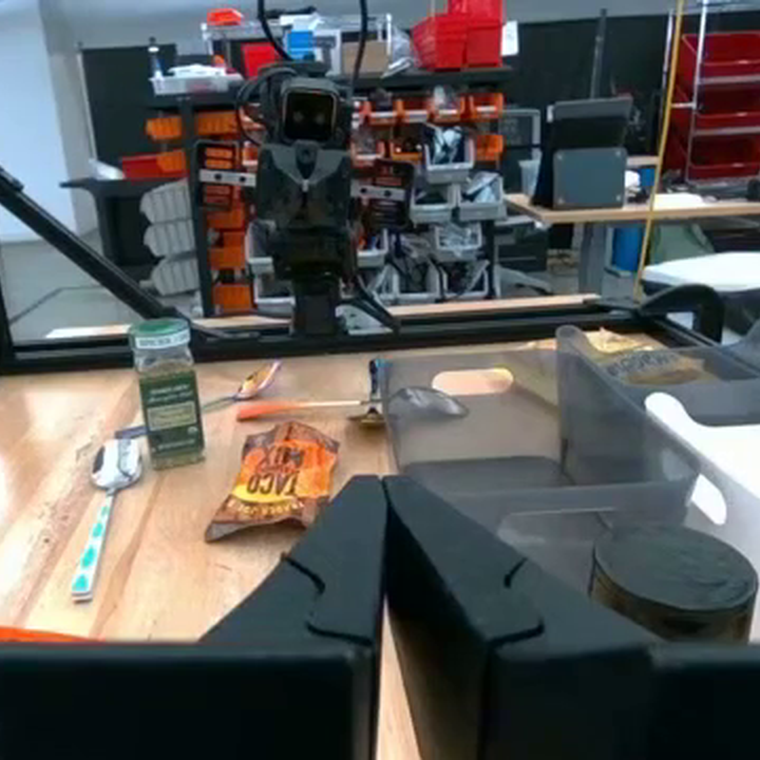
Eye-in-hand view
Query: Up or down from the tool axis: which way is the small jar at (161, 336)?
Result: down
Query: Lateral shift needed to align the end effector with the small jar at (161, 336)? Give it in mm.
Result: 122 mm to the left
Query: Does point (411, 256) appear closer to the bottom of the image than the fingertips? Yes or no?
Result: no
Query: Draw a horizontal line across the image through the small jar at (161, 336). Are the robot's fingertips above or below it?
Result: below
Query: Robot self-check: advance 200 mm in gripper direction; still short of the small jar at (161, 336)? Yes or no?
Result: yes
